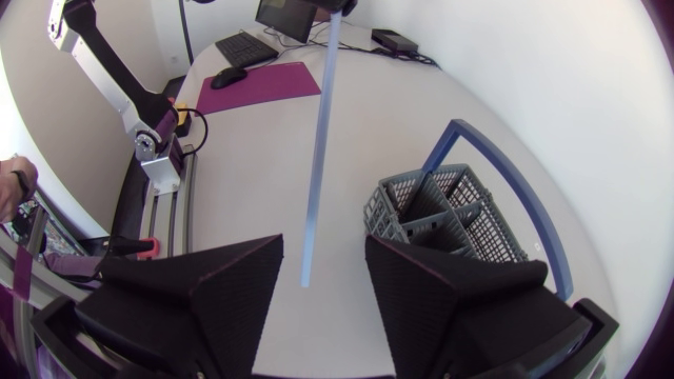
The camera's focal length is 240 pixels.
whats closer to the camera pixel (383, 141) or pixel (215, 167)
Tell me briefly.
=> Pixel (215, 167).
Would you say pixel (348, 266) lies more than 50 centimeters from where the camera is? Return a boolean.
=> False
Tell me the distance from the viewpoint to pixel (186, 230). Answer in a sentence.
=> It's roughly 32.0 centimeters from the lens.
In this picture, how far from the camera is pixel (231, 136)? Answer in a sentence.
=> The camera is 49.8 centimeters from pixel (231, 136).
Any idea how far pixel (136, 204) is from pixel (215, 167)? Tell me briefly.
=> approx 141.3 centimeters
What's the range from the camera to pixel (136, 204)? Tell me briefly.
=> 127.7 centimeters or so.
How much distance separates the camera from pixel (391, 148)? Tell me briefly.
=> Approximately 49.2 centimeters.
